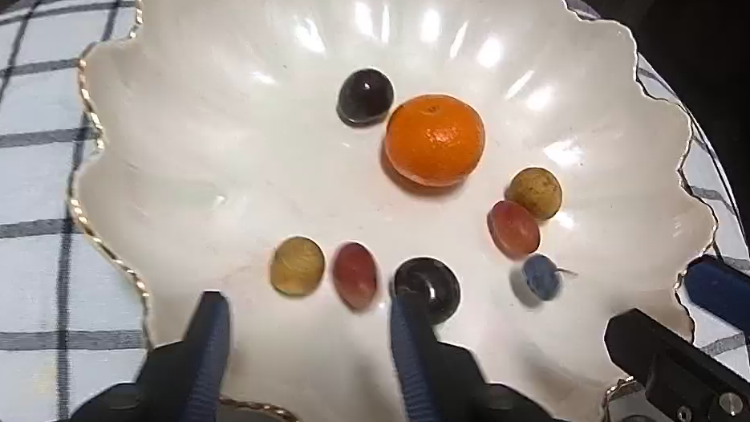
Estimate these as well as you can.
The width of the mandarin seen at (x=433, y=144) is 4 cm.
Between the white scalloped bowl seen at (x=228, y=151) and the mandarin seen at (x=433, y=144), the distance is 10 cm.
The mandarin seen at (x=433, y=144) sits 21 cm from the camera.
